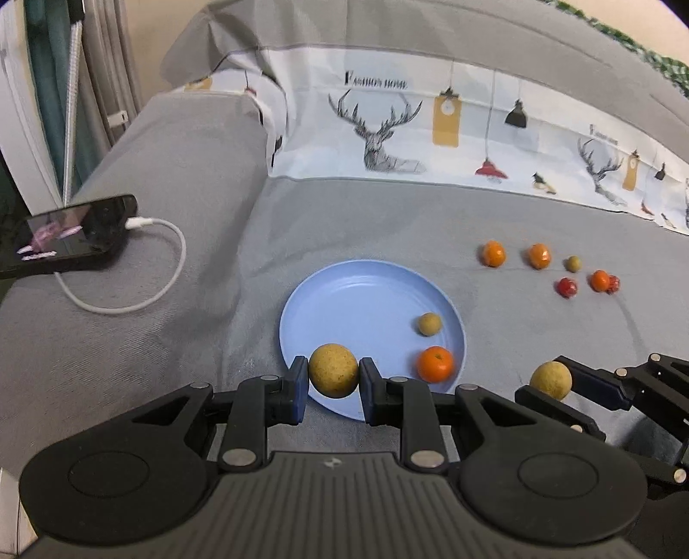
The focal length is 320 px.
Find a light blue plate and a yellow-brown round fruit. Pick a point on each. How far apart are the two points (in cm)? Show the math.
Light blue plate: pixel (335, 297), depth ~ 37.4 cm
Yellow-brown round fruit: pixel (334, 375), depth ~ 12.9 cm
Gap across the image ~ 2.5 cm
Depth gap = 37.4 - 12.9 = 24.5 cm
Total distance = sqrt(gap across the image**2 + depth gap**2) = sqrt(2.5**2 + 24.5**2) = 24.6 cm
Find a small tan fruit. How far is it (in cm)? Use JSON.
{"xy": [430, 324], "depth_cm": 34.3}
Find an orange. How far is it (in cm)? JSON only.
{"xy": [435, 364], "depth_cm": 30.0}
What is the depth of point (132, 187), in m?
0.248
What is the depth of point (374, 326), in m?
0.355
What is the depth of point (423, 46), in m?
0.490
